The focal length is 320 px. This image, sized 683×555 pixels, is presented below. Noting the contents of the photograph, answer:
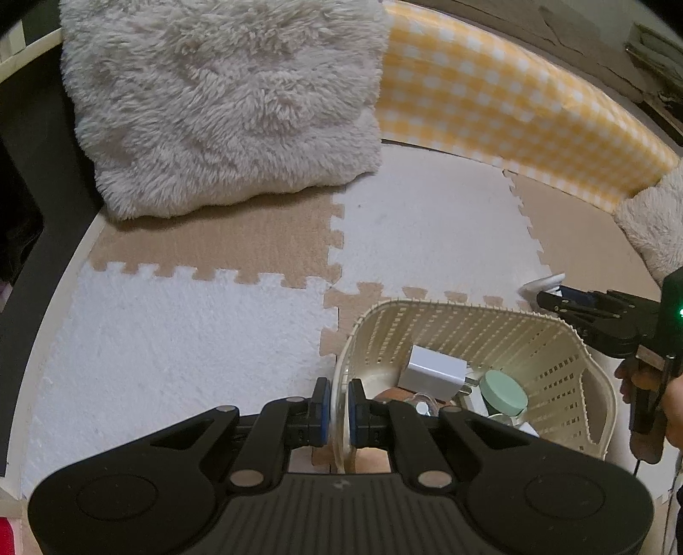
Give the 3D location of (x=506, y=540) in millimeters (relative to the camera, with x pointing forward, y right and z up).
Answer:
(36, 27, -37)

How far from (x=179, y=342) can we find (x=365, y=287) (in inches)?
7.26

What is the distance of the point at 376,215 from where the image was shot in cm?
36.7

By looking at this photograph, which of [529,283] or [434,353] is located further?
[529,283]

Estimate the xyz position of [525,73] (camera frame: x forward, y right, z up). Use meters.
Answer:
(0.295, 0.261, 0.335)

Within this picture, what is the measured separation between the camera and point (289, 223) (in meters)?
0.345

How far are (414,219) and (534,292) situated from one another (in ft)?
0.555

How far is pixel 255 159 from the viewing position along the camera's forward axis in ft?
0.939

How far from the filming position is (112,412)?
0.714 feet

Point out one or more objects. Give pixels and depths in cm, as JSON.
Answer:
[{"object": "white charger", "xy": [434, 370], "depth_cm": 22.8}, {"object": "cream basket", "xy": [469, 324], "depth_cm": 21.7}, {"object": "green-lidded jar", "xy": [503, 392], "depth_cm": 23.8}]

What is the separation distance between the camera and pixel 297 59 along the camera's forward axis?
0.746 feet

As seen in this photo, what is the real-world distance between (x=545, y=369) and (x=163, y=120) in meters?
0.409

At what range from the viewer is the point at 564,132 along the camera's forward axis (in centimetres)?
36.0

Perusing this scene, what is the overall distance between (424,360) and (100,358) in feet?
0.959

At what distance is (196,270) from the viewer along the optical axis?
301mm

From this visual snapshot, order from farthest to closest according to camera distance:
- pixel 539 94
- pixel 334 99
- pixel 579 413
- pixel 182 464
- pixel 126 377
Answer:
pixel 539 94, pixel 334 99, pixel 126 377, pixel 579 413, pixel 182 464

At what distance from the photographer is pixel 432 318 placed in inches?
8.37

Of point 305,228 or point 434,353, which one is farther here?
point 305,228
